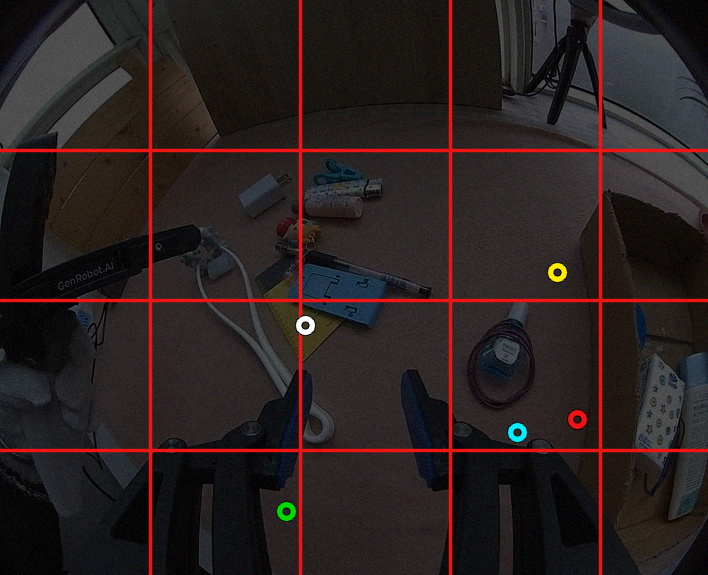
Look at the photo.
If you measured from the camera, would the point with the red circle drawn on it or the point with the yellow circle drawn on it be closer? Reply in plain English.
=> In this photo, of the point with the red circle drawn on it and the point with the yellow circle drawn on it, the one closer to the camera is the point with the red circle drawn on it.
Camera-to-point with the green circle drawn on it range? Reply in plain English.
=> The photo places the point with the green circle drawn on it at a depth of 16 centimetres.
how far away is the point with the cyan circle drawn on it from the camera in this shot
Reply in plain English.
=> The photo places the point with the cyan circle drawn on it at a depth of 14 centimetres.
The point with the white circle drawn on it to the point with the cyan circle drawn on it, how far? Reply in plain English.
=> Measured in 3D, the distance from the point with the white circle drawn on it to the point with the cyan circle drawn on it is 17 centimetres.
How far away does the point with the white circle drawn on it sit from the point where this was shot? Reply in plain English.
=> The distance between the camera and the point with the white circle drawn on it comes out to 21 centimetres.
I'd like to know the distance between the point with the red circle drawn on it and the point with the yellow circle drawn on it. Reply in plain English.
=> The point with the red circle drawn on it and the point with the yellow circle drawn on it are 11 centimetres apart.
